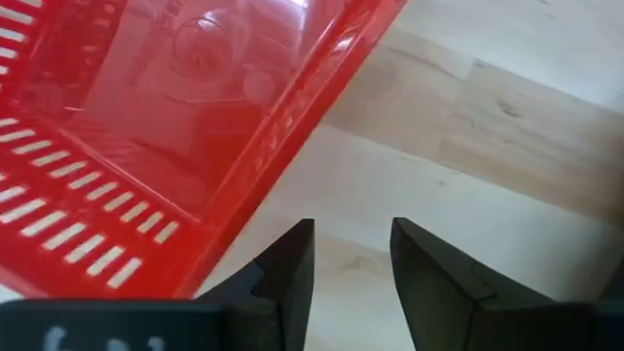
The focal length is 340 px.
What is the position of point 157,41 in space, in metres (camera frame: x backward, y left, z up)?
(-0.134, 0.061, 0.053)

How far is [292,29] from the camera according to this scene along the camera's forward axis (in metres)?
0.131

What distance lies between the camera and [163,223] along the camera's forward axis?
14.2 centimetres

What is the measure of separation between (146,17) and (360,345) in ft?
0.560

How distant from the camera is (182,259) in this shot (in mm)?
132

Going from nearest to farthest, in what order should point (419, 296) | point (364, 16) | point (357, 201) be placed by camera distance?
1. point (419, 296)
2. point (364, 16)
3. point (357, 201)

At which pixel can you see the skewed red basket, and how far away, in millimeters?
(163,111), 140 millimeters

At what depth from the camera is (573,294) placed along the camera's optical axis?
0.494 ft

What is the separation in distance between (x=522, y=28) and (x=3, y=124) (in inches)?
8.15

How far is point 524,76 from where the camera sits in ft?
0.433

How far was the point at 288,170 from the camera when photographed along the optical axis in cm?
14.3

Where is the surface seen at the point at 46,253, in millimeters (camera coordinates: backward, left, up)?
(-110, 86, -25)

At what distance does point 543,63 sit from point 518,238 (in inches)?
2.93

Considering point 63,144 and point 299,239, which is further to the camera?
point 63,144

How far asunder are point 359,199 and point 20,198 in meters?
0.124

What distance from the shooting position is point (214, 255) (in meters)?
0.113

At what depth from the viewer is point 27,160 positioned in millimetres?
129

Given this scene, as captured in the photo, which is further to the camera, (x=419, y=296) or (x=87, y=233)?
(x=87, y=233)
